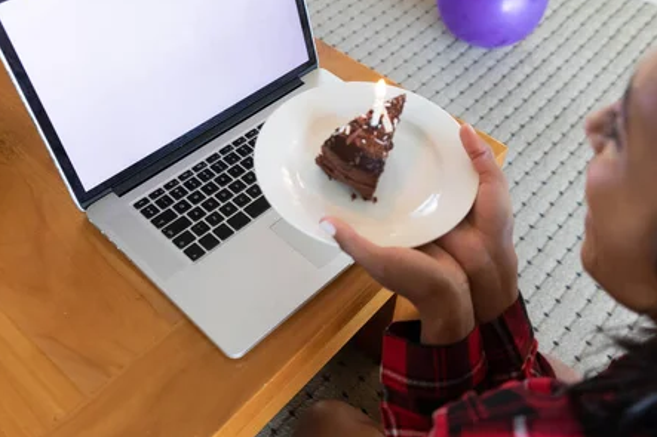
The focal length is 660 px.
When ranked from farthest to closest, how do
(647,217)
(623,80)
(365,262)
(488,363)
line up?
(623,80) > (488,363) > (365,262) > (647,217)

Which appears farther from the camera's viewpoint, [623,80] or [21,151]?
[623,80]

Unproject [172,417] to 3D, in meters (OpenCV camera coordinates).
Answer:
(-0.15, 0.20, 0.66)

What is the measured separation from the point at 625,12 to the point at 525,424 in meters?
1.79

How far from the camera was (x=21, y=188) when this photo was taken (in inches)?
32.8

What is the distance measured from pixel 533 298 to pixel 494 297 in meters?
0.60

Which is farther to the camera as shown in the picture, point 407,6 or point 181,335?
point 407,6

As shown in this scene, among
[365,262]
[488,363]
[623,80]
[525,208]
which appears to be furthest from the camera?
[623,80]

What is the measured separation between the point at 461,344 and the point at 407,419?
0.10 m

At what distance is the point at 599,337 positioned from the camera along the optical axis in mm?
1261

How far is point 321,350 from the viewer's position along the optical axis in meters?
0.74

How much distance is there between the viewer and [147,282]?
0.75 m

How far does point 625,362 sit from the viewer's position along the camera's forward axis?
61 centimetres

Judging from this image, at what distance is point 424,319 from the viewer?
73 cm

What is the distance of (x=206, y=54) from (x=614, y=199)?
53 centimetres

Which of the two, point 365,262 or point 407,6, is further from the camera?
point 407,6

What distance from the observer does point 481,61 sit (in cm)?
178

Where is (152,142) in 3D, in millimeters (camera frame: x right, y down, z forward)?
(-221, -95, 831)

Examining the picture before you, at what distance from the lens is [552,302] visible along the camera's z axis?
4.38 feet

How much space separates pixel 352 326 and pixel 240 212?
19cm

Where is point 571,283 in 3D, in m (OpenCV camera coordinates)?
(0.50, 0.13, 1.36)

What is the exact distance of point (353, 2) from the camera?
1907 mm

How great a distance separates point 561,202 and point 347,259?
887 mm
